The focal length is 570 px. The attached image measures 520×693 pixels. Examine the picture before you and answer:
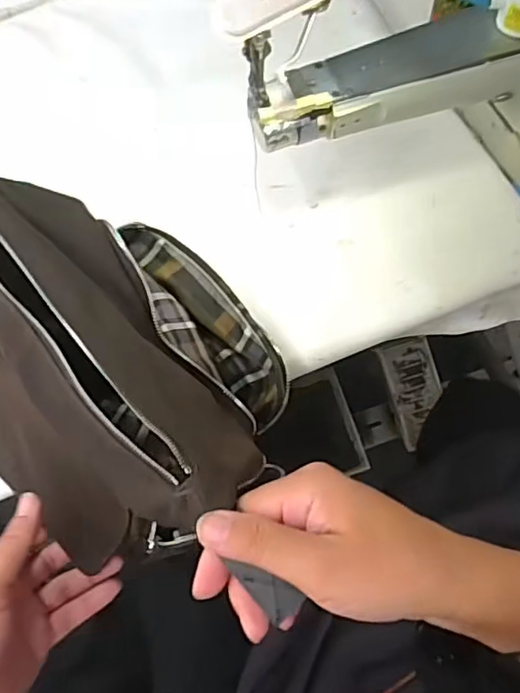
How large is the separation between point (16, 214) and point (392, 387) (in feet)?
2.93

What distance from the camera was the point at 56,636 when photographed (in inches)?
15.93

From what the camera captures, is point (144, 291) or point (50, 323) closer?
point (50, 323)

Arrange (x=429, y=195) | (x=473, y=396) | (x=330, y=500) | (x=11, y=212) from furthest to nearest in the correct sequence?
(x=473, y=396)
(x=429, y=195)
(x=11, y=212)
(x=330, y=500)

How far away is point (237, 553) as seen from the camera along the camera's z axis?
28.3 cm

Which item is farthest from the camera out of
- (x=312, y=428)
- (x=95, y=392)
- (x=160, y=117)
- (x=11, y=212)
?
(x=312, y=428)

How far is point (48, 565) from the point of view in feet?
1.42

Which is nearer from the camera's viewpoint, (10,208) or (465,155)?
(10,208)

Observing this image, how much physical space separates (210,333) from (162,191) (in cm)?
18.7

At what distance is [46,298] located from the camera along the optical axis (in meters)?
0.37

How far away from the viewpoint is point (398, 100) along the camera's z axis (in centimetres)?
43.8

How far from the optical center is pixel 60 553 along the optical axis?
0.44 metres

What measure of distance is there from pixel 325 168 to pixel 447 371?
2.595 ft

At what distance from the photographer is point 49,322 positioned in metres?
0.35

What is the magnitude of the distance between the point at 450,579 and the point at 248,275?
12.93 inches

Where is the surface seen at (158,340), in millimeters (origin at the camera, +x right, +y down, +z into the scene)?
(-71, -4, 404)

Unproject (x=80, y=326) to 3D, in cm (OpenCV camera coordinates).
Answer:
(-11.1, -1.3, 35.9)

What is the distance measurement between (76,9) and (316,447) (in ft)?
2.72

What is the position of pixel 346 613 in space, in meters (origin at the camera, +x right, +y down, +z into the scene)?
(0.041, 0.128, 0.275)

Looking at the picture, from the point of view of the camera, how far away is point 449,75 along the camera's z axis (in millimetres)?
432

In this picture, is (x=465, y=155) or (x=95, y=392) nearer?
(x=95, y=392)

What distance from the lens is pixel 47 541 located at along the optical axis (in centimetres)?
44.6

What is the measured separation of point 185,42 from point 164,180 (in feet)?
0.70
